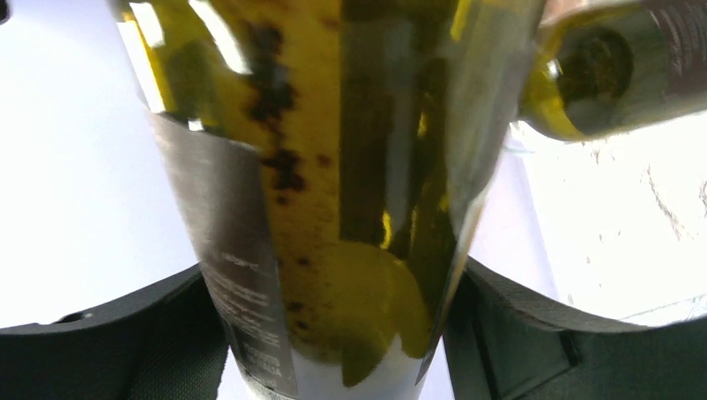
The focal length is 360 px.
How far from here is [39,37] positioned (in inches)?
26.78

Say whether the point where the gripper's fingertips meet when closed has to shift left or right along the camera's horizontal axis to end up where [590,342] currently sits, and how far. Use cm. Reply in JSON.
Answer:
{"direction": "right", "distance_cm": 4.2}

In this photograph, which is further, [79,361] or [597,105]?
[597,105]

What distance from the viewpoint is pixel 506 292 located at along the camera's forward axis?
0.300 ft

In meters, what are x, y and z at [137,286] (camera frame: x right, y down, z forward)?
(-0.399, 0.149, 0.653)

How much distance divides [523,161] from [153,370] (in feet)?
2.26

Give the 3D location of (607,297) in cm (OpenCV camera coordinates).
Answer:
(36.6, 13.6, 52.2)

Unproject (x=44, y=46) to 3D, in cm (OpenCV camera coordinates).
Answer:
(-59.2, -30.1, 67.9)

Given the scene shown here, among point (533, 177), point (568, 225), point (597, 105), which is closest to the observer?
point (597, 105)

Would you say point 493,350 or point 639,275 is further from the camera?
point 639,275

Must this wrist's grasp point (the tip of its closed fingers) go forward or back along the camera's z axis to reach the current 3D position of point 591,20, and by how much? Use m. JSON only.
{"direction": "forward", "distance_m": 0.035}

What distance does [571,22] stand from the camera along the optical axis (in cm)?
19.0

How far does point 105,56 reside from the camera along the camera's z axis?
0.68m

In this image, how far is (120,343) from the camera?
6.7cm

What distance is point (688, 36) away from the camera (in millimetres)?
170

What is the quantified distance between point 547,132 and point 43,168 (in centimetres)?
83.2

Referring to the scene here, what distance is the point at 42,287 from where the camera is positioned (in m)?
0.65

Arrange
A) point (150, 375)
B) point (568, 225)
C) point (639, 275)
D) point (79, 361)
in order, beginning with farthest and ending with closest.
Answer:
point (568, 225)
point (639, 275)
point (150, 375)
point (79, 361)

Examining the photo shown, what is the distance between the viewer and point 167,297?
0.09 m

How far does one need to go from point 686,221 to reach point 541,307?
408 mm

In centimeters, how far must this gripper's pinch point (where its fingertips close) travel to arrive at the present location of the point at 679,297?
45.0

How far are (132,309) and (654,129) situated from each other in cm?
47.5

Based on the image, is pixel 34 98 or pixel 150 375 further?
pixel 34 98

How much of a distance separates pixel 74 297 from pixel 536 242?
85.2 cm

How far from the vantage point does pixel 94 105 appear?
0.67 meters

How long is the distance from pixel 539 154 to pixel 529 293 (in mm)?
585

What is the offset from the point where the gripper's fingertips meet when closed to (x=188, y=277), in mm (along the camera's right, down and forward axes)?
(-40, 2, -48)
